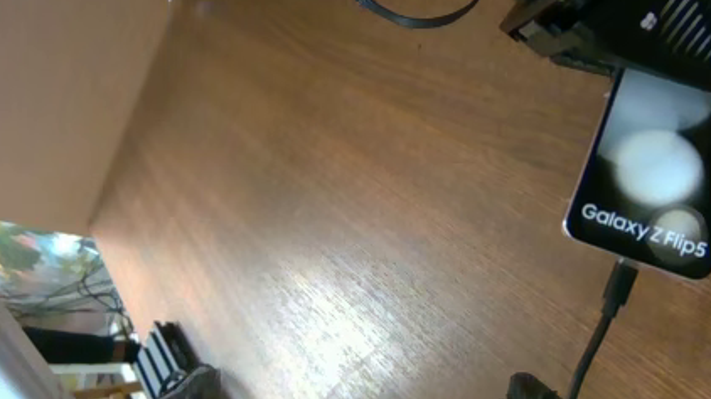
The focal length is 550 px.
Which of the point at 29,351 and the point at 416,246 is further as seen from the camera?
the point at 416,246

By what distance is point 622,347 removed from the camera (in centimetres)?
26.9

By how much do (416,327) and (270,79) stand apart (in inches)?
12.61

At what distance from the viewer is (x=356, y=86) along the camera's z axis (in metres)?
0.466

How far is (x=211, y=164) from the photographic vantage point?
619mm

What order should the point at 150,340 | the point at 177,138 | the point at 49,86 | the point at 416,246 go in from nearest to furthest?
the point at 416,246
the point at 150,340
the point at 177,138
the point at 49,86

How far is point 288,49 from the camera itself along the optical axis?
0.558 meters

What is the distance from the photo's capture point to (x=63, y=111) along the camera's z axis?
2.572ft

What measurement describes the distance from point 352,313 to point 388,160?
4.67 inches

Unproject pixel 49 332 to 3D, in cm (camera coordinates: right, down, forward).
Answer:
(-97.7, 42.6, 176.4)

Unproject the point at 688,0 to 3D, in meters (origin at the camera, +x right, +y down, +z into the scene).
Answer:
(0.127, -0.076, 0.204)

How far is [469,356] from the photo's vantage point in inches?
13.02

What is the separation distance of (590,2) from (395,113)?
0.230 meters

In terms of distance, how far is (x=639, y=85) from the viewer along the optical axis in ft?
0.743

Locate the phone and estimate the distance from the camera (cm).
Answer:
[671, 162], 22.3 cm

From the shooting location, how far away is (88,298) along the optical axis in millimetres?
2332

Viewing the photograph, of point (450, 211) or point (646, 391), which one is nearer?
point (646, 391)

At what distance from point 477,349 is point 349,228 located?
0.148 m
